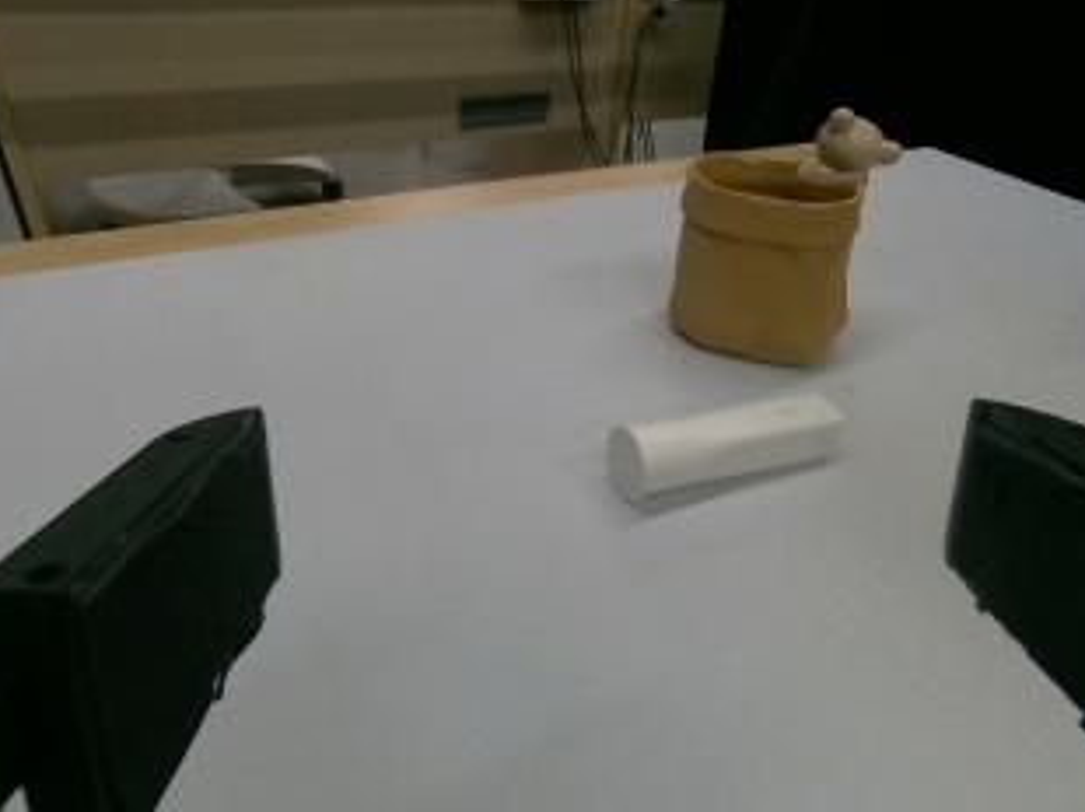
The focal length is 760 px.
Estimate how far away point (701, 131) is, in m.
1.797
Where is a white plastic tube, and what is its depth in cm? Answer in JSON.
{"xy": [747, 439], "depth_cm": 27.1}
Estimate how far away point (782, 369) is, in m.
0.347
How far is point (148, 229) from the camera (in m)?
0.475
